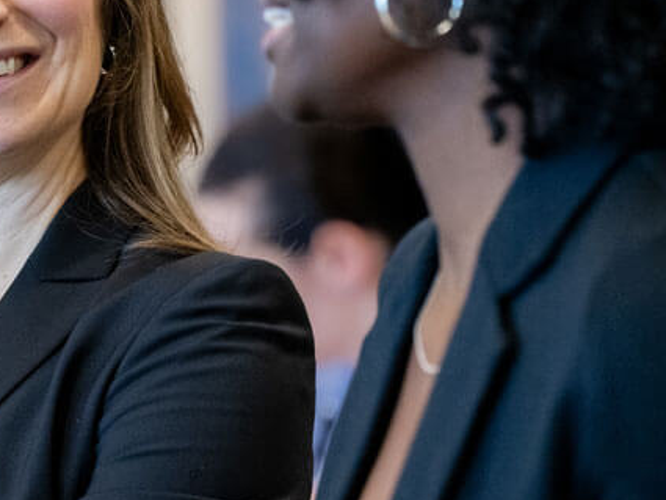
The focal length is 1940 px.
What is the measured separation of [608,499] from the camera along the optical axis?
127 cm

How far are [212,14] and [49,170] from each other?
380 centimetres

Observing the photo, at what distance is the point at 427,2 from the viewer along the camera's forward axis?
1428 millimetres

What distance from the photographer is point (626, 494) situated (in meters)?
1.26

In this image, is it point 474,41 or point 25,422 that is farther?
point 25,422

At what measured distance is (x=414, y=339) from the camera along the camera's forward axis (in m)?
1.63

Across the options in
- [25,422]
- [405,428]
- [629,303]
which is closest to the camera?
[629,303]

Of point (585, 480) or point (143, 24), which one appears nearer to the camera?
point (585, 480)

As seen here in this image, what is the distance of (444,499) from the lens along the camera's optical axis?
1.38 meters

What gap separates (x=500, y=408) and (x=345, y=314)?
221 cm

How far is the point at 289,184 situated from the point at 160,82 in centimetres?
146

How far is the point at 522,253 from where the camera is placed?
1394 mm

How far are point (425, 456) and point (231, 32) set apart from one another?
14.8ft

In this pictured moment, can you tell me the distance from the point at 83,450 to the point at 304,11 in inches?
21.8

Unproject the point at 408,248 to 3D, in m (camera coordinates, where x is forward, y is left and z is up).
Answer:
(1.74, -0.07, 0.00)

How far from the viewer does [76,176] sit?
6.82 feet

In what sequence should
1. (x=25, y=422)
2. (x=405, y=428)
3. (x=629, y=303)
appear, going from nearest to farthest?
(x=629, y=303) → (x=405, y=428) → (x=25, y=422)

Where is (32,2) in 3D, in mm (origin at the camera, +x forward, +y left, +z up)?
(1969, 307, 254)

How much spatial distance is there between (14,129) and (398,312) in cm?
51

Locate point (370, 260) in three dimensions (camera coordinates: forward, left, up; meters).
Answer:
(3.62, -0.07, -0.02)

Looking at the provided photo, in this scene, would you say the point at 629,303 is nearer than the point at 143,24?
Yes

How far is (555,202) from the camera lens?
1.40m

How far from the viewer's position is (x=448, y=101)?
4.84 ft
